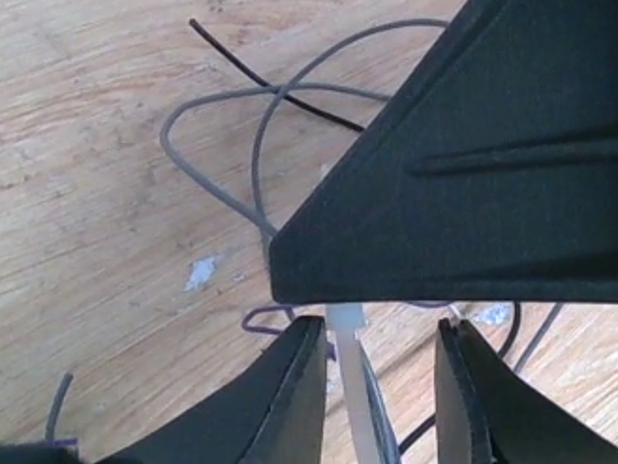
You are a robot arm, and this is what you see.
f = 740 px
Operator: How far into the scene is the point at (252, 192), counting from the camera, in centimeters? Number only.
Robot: 29.8
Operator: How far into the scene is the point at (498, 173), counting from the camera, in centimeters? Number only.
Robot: 12.4
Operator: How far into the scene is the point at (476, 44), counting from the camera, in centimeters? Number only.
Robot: 12.4
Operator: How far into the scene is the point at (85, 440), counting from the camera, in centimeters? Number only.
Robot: 24.5
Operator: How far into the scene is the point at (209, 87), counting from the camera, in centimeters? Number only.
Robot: 31.7
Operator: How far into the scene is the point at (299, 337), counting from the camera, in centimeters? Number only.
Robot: 12.8
